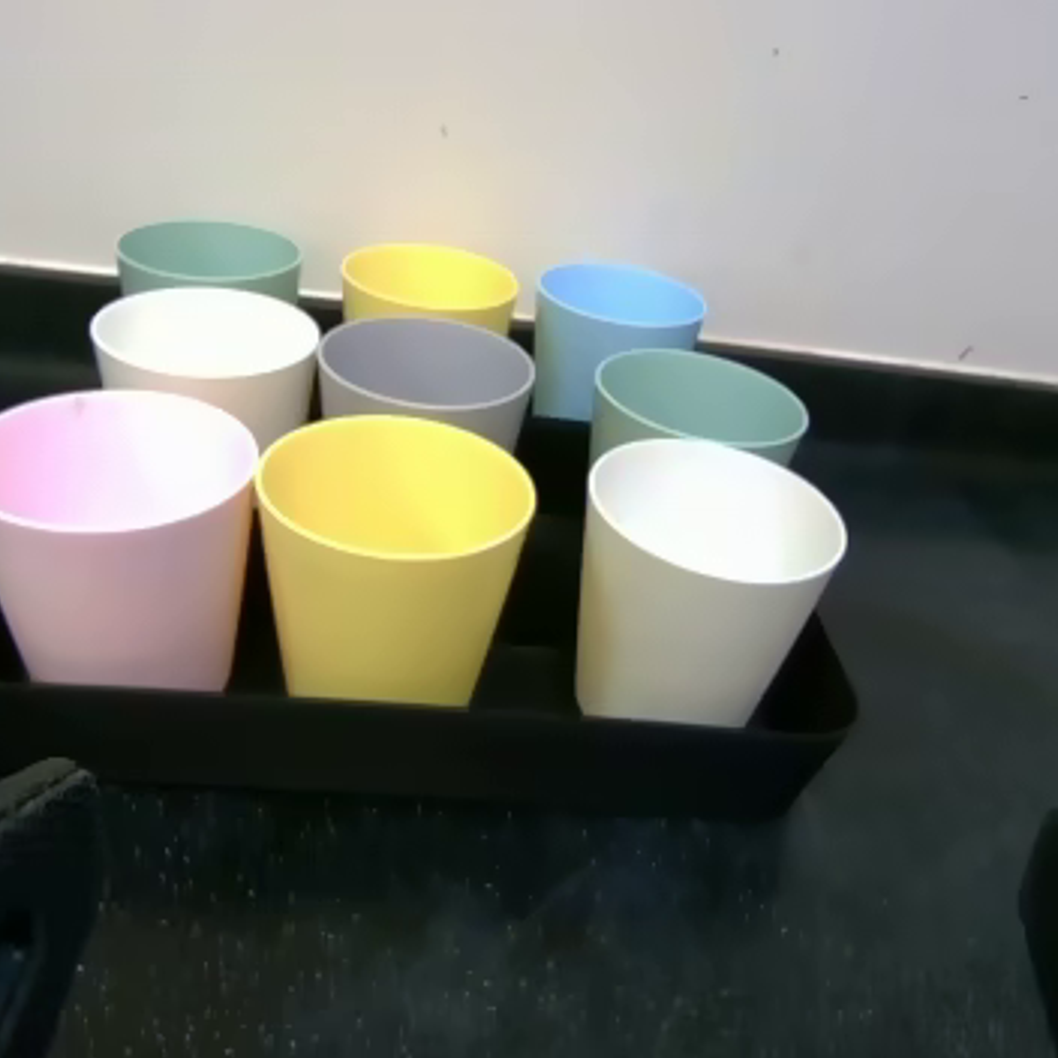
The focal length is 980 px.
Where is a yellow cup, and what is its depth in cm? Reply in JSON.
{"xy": [398, 497], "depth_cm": 29.8}
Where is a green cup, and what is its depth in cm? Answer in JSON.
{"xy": [184, 244], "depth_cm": 43.5}
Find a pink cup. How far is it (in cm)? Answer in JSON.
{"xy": [103, 476], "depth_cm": 27.9}
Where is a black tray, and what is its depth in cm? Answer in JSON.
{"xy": [512, 749], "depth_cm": 26.9}
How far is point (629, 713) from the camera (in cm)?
28.8
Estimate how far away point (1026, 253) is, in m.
0.47
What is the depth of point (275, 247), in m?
0.44
